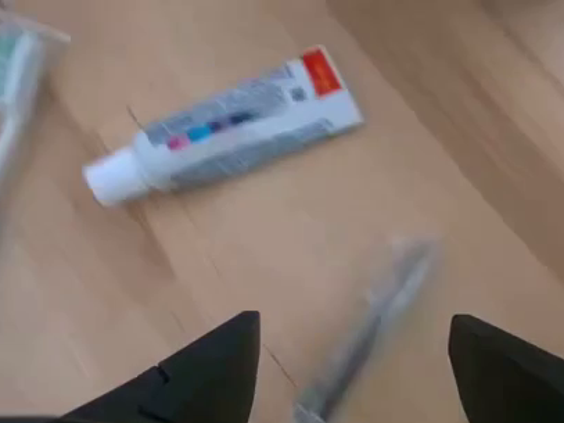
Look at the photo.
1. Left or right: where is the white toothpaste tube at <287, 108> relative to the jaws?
Left
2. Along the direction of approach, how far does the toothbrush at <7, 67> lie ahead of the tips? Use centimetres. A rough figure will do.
10 cm
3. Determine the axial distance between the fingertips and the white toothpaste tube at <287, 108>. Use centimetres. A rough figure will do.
8 cm
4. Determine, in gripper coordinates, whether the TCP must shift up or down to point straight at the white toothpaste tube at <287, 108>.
Up
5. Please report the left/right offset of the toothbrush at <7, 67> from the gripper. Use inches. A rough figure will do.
Left 5 in
